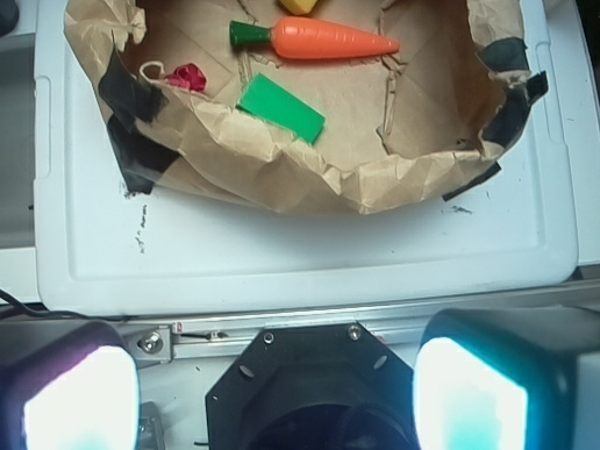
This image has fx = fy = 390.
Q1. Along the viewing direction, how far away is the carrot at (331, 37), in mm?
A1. 265 millimetres

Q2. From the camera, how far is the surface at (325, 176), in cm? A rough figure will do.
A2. 18 centimetres

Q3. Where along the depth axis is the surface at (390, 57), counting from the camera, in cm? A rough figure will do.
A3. 29 centimetres

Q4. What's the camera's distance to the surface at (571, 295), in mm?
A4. 289 millimetres

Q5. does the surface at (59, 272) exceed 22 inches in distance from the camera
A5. no

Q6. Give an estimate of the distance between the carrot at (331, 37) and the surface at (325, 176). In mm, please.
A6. 138 millimetres

